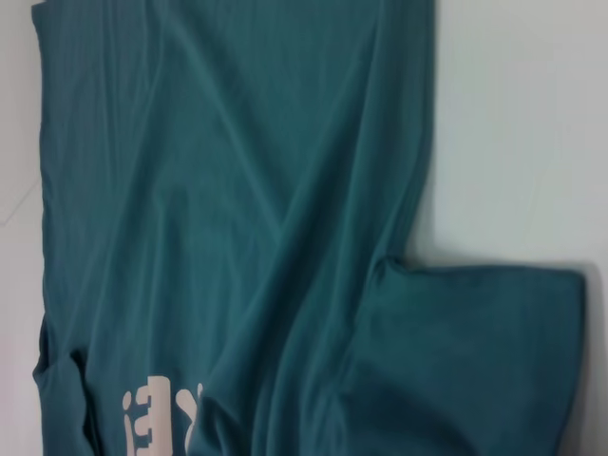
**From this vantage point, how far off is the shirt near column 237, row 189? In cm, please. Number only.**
34.6

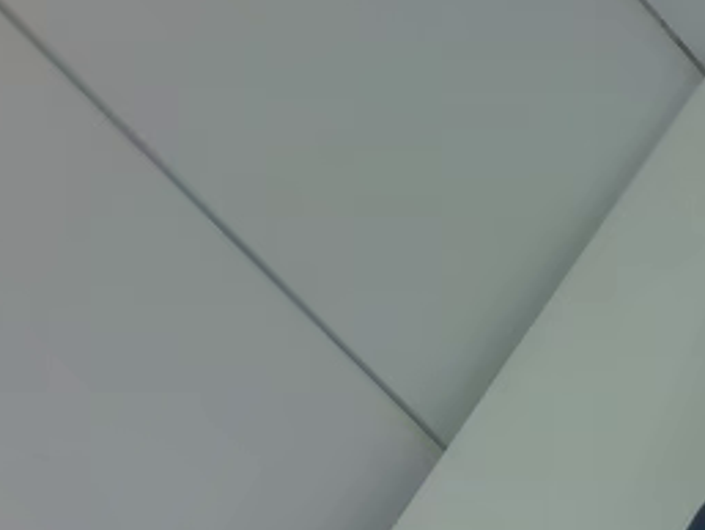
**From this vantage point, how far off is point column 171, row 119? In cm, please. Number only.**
110.6

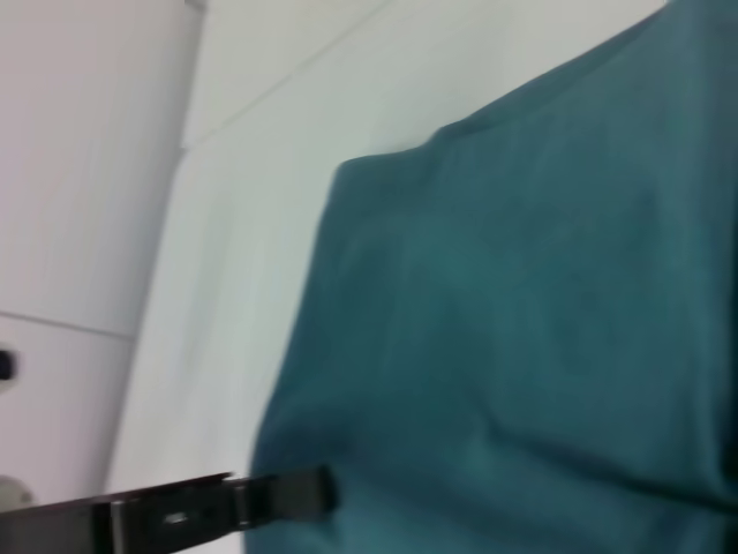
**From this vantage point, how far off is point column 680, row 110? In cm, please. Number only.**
25.0

